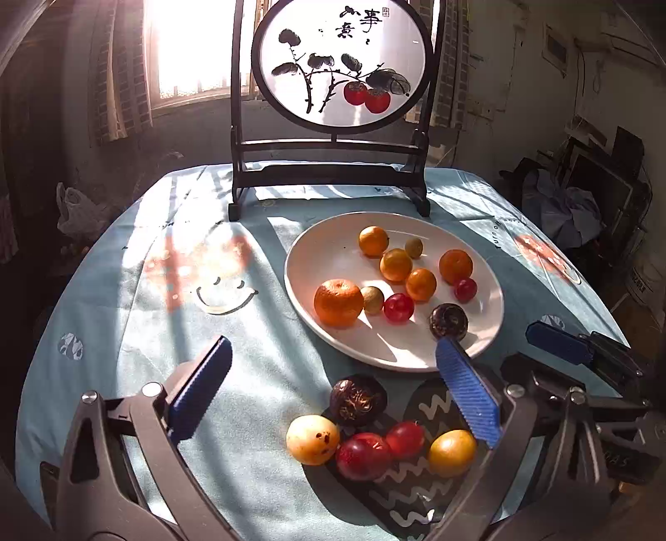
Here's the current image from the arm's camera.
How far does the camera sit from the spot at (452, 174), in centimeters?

about 63.1 cm

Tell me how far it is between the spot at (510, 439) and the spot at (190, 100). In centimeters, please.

about 118.3 cm

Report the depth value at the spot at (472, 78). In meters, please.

about 0.825 m

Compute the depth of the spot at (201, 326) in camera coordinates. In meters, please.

about 0.233 m

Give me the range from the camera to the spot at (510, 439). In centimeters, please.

about 4.4 cm

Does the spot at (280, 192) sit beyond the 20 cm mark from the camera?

yes

